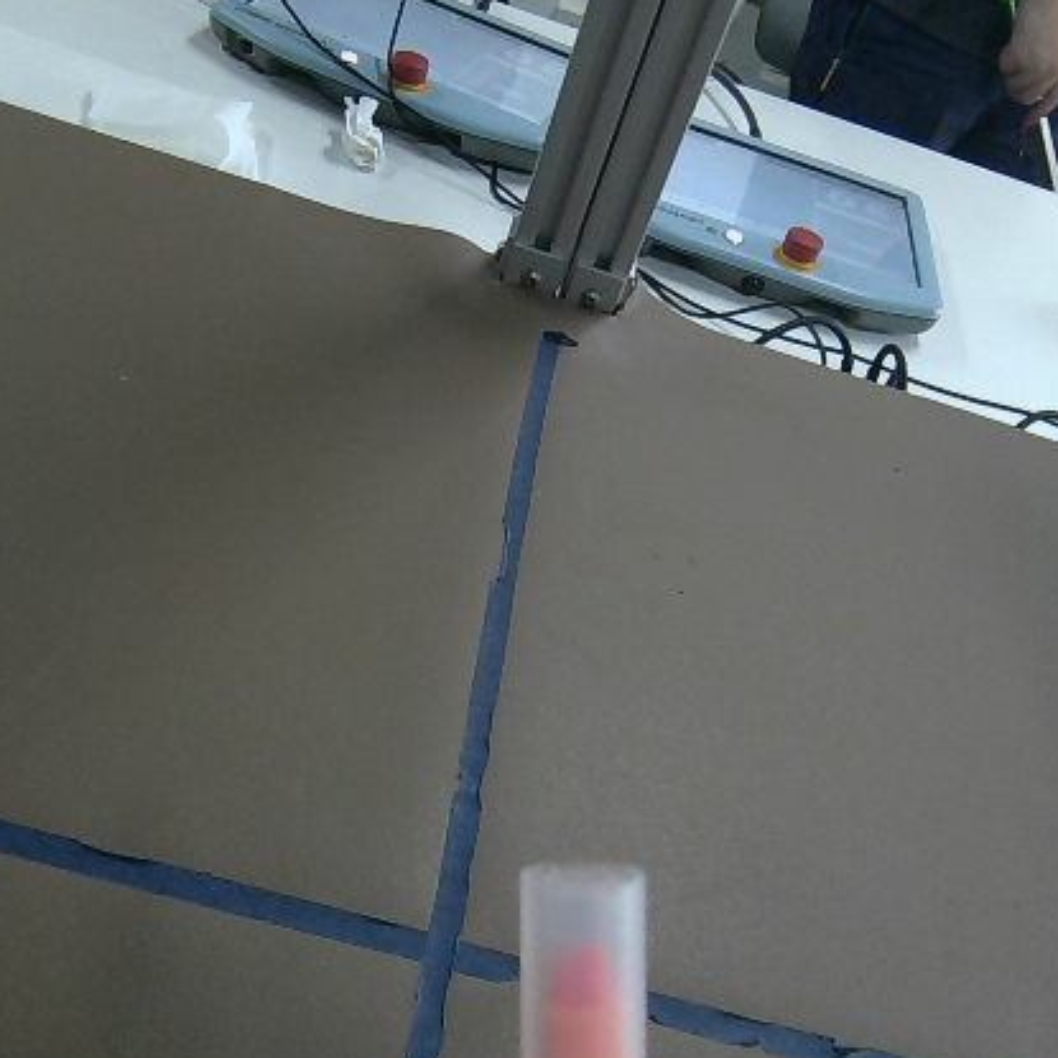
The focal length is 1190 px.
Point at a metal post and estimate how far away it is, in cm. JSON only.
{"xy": [587, 146], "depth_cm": 55.3}
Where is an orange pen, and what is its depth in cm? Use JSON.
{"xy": [582, 1051], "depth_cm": 15.6}
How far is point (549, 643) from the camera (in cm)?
45.0
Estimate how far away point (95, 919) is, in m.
0.33
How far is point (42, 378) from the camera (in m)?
0.47
